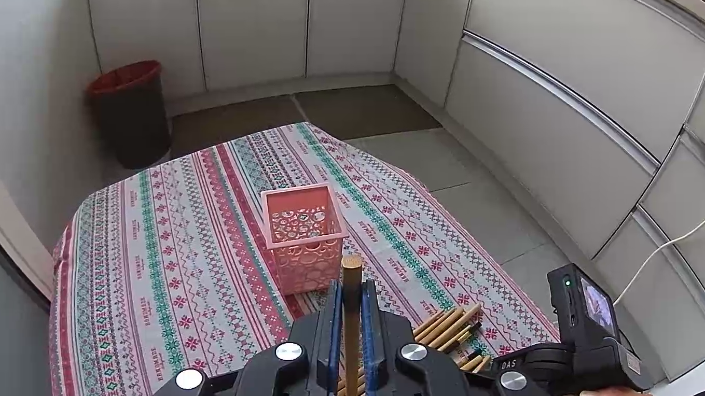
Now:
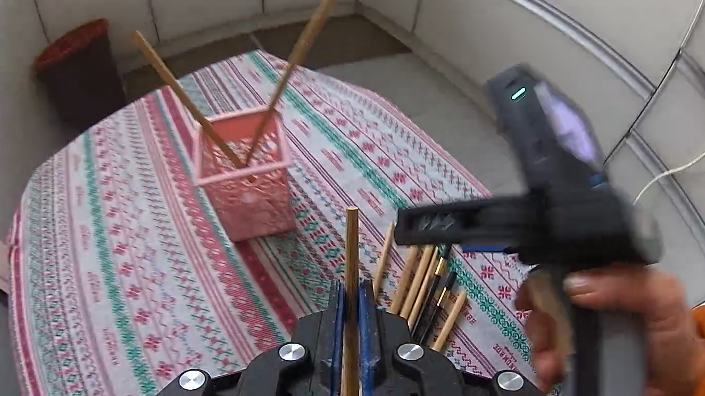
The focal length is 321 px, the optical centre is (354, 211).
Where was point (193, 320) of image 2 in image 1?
[239, 351]
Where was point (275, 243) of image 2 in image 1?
[316, 297]
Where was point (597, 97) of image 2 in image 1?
[608, 174]
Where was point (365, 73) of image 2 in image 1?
[398, 146]
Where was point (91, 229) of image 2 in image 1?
[145, 261]
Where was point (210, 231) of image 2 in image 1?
[259, 281]
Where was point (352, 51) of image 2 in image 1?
[386, 123]
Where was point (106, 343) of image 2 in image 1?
[152, 361]
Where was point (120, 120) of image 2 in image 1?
[177, 168]
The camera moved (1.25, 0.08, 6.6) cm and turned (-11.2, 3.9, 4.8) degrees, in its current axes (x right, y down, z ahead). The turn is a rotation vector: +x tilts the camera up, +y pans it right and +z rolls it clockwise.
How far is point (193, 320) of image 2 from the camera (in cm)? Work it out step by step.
In image 1: (239, 351)
Lens distortion: too large to triangulate
Depth ≈ 25.3 cm
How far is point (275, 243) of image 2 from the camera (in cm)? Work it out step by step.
In image 1: (316, 297)
Lens distortion: small
Without the rotation = (316, 297) rotated by (11.2, -3.9, -4.8) degrees = (300, 237)
Shift in x = 300 - 275 = 25 px
Pixels from centre = 300 - 354 = -54 px
Depth = (focal length · move right - pixels from centre · move ahead) / shift = (321 · 1.25 - (-54) · 6.6) / 25 = (401.25 - (-356.4)) / 25 = 757.65 / 25 = 30.3 cm
